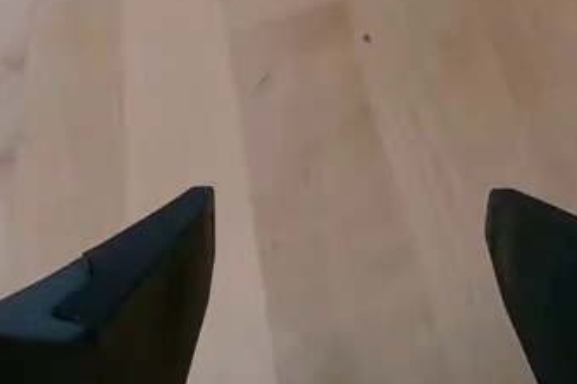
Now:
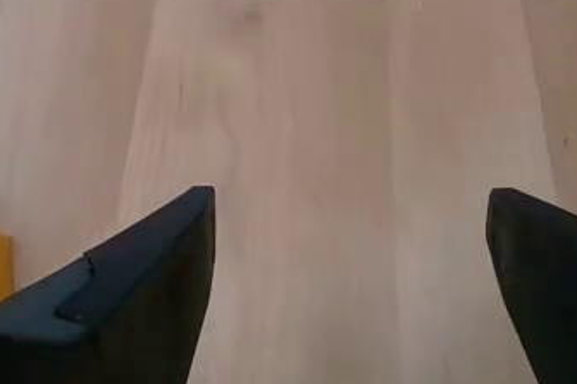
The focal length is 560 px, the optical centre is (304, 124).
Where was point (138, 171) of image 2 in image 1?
out of view
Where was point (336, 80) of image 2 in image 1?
[79, 213]
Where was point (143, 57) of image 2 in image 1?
out of view
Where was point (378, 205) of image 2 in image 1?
hidden
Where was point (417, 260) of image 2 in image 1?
out of view
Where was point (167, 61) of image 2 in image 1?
out of view
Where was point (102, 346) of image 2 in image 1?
on the gripper
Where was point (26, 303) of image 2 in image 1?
on the gripper
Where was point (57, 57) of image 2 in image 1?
out of view
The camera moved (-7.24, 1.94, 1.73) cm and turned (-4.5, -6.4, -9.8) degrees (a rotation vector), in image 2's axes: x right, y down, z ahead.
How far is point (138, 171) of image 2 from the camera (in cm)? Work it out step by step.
In image 1: out of view, so can't triangulate
Estimated depth: about 19.6 cm
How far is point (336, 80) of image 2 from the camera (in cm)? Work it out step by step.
In image 1: (79, 213)
Lens distortion: small
Without the rotation = (79, 213) rotated by (4.5, 6.4, 9.8) degrees = (142, 134)
Parallax in x = 142 - 336 = -194 px
Pixels from centre = 142 - 304 = -162 px
Depth = (focal length * move right - pixels from centre * move ahead) / parallax = (560 * (-7.24) - (-162) * 1.73) / (-194) = (-4054.4 - (-280.26)) / (-194) = -3774.14 / (-194) = 19.5 cm
